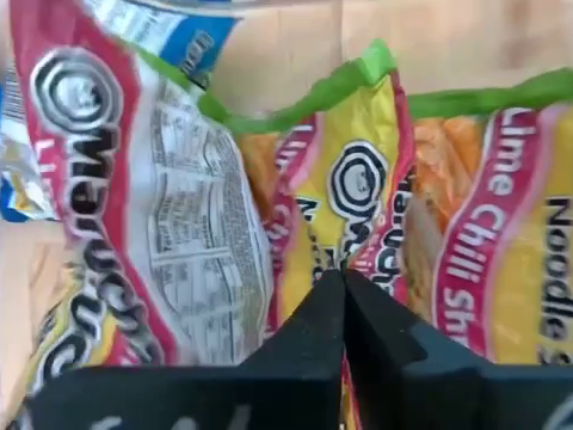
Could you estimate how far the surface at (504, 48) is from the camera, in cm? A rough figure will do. Approximately 16 cm.
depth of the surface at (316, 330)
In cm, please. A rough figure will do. 7 cm.
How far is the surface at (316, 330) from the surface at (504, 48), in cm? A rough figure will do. Roughly 16 cm in a straight line.
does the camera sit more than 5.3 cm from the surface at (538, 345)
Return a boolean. true
